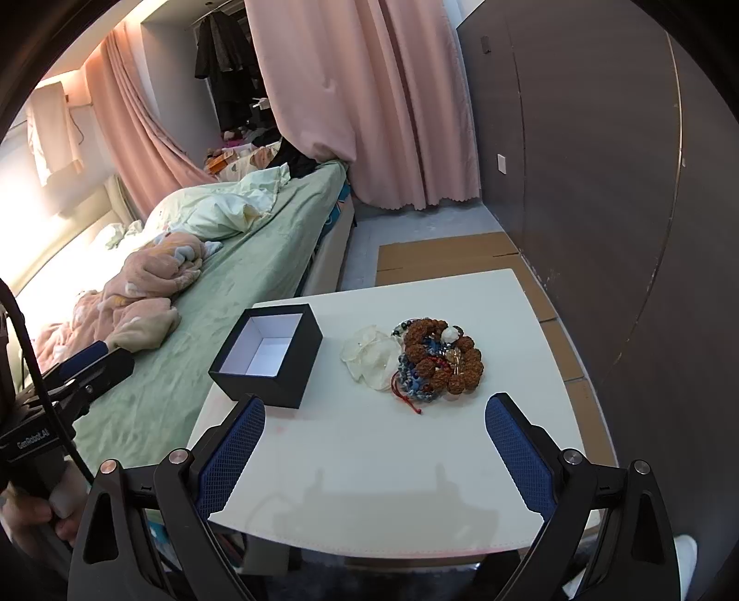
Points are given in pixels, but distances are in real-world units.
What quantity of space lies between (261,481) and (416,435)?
166 millimetres

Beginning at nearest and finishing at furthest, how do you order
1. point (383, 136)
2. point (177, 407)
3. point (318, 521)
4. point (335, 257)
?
point (318, 521), point (177, 407), point (335, 257), point (383, 136)

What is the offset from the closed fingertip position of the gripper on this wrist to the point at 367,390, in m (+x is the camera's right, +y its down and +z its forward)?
(-0.008, 0.042, 0.176)

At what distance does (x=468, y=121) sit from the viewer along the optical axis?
1265mm

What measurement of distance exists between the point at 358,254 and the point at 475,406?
1.289 meters

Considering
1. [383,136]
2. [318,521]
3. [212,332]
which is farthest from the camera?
[383,136]

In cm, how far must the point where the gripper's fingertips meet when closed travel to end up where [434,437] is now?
15.0

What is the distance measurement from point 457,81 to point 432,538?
5.848 feet

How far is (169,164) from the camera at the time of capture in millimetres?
1391

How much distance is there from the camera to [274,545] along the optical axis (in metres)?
0.192

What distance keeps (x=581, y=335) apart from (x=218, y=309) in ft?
3.148

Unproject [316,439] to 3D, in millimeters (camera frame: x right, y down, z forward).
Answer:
(-59, 124, 270)

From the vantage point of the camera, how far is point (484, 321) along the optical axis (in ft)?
1.104

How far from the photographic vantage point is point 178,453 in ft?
0.212

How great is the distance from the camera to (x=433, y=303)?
38.4 cm

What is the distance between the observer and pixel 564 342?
0.768 metres

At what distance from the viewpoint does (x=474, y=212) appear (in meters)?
1.569

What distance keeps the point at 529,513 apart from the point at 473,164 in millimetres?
1722

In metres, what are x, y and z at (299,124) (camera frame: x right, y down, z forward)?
(-0.395, -1.030, 1.222)

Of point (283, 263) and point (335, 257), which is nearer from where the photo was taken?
point (283, 263)

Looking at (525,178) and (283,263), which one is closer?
(283,263)

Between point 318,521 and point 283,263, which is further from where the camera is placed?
point 283,263

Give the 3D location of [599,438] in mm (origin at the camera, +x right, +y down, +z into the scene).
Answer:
(584, 309, 514)

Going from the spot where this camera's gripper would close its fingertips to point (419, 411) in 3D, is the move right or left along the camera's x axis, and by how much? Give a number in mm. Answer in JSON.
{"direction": "right", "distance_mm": 44}

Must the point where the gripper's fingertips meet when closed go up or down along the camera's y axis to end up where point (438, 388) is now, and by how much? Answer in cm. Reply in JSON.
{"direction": "down", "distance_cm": 2.9}

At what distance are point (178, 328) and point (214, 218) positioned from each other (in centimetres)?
43.6

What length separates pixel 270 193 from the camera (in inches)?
43.21
